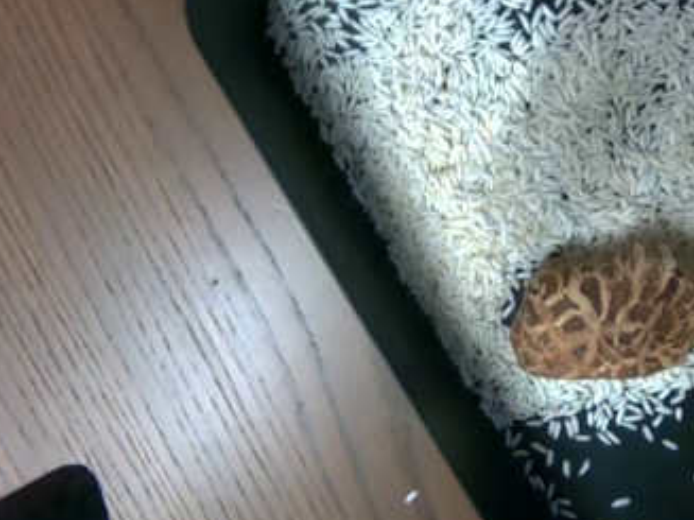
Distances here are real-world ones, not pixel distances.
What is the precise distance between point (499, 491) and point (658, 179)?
119mm

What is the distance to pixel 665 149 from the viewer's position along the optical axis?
20.8 cm

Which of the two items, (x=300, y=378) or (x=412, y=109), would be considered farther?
(x=300, y=378)

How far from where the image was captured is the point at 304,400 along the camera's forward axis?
0.252m

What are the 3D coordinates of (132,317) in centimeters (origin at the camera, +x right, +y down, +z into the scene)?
(-7.6, 2.0, 25.7)

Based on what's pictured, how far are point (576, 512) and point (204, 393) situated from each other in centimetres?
14.1

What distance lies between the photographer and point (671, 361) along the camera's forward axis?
20.4 centimetres

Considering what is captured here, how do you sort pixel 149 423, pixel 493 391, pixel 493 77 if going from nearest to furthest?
pixel 493 77 < pixel 493 391 < pixel 149 423

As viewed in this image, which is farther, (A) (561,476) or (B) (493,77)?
(A) (561,476)

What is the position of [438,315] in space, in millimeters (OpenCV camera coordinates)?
(32, 19, 233)

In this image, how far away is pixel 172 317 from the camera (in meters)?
0.254

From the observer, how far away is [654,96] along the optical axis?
20.5 centimetres

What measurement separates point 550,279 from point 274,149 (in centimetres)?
9.7

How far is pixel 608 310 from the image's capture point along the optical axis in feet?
0.654

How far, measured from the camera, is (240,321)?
250 millimetres

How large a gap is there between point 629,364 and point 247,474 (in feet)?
0.474

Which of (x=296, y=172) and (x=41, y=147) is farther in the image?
(x=41, y=147)

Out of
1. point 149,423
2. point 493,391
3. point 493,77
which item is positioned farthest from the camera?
point 149,423

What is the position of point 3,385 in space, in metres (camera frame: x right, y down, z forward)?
(-0.127, 0.047, 0.273)

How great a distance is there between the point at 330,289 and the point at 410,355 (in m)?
0.036

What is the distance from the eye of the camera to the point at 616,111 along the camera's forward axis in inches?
8.20

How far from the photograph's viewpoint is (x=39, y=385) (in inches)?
10.65

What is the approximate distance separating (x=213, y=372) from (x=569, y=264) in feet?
0.433
